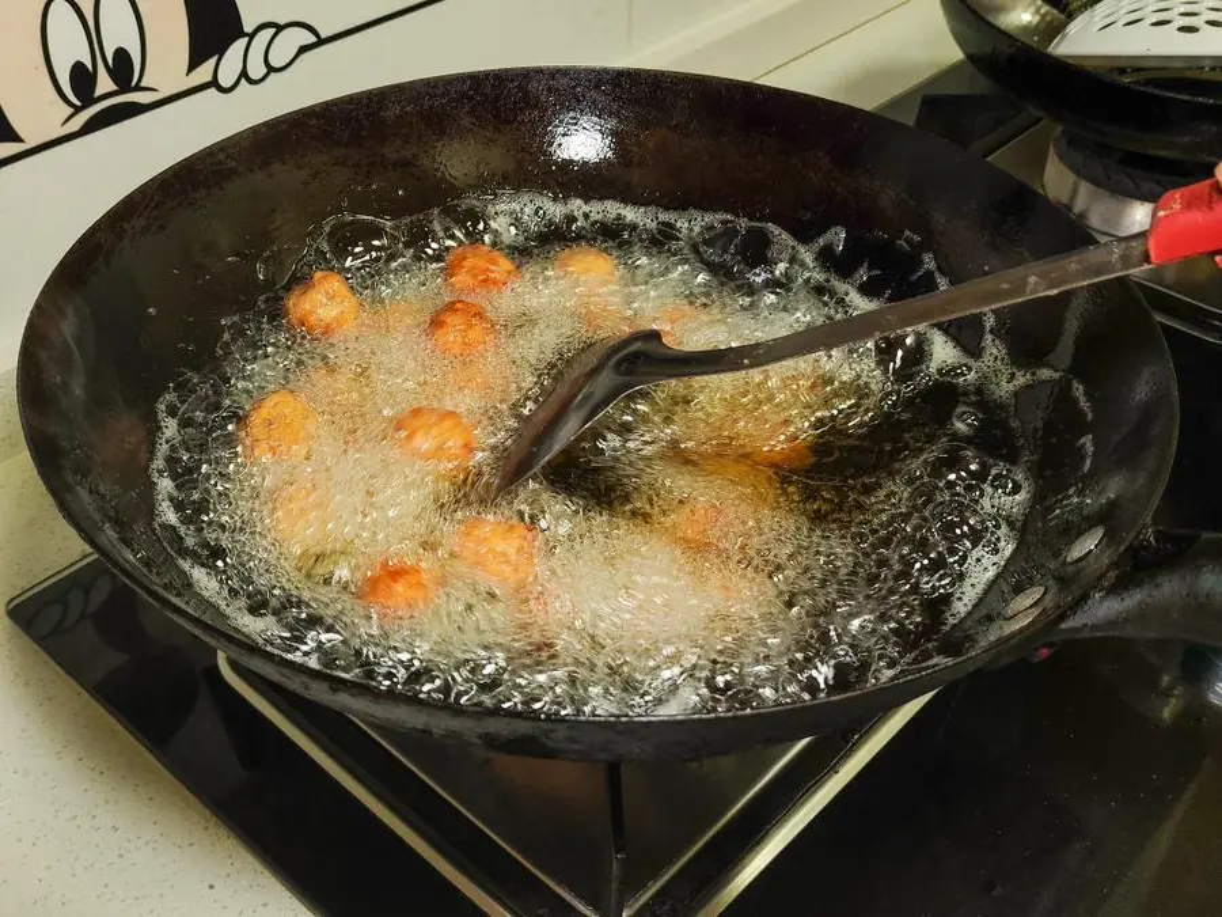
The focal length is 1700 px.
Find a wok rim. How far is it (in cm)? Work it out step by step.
Location: (481, 713)
Endpoints: (33, 461), (1149, 518)
Apparent span = sqrt((1149 - 33)^2 + (518 - 461)^2) = 1117 px
True span: about 28.2 cm
Distance = focal length * true span / apparent span = 1700 * 28.2 / 1117 = 42.9 cm
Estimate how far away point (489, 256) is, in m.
0.624
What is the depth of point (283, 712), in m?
0.542
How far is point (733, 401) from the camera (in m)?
0.601
